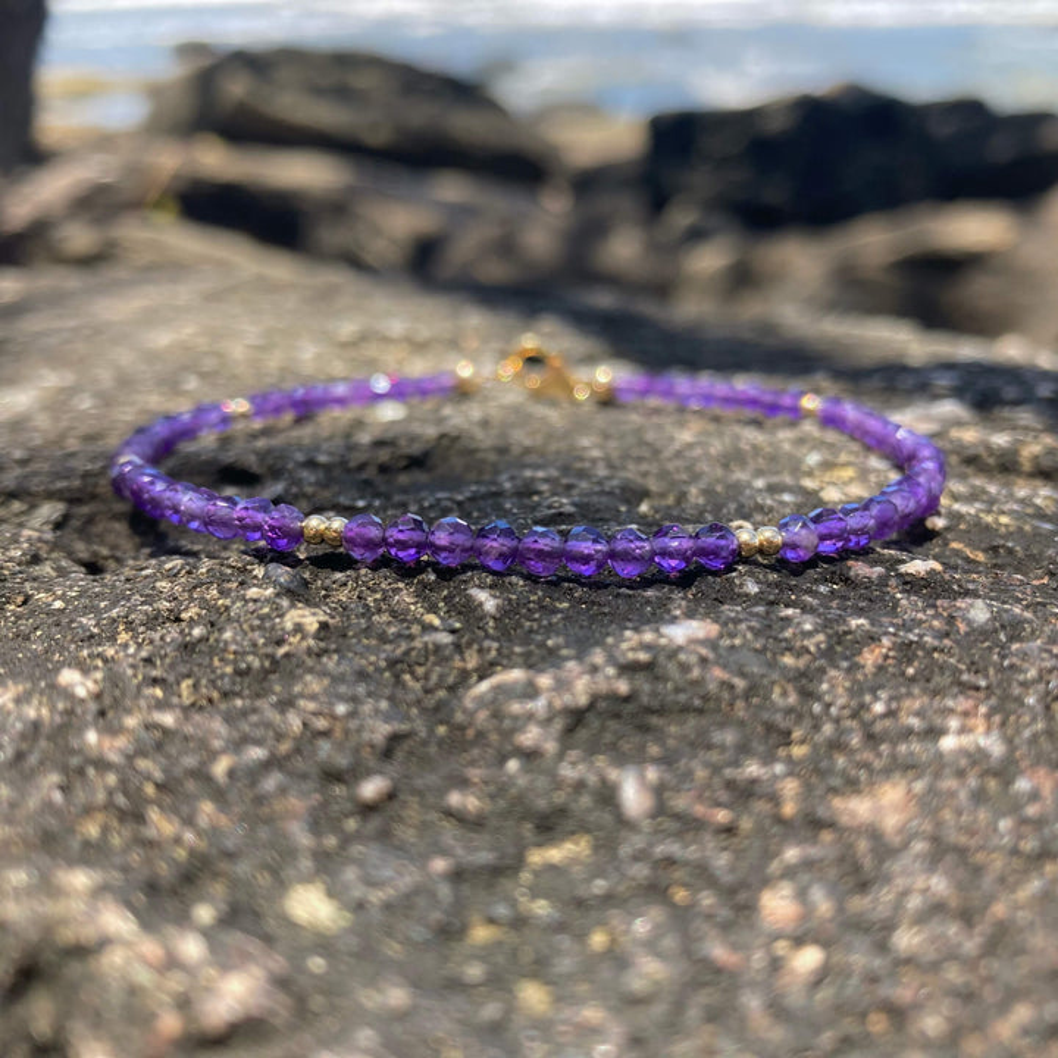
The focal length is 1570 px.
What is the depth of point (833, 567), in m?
0.111
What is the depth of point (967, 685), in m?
0.098
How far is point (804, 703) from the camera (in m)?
0.097
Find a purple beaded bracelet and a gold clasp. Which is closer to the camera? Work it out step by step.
Purple beaded bracelet: pixel (540, 542), depth ≈ 10.9 cm
Gold clasp: pixel (548, 373), depth ≈ 14.5 cm
Comparison: 10.9 < 14.5
Closer: purple beaded bracelet
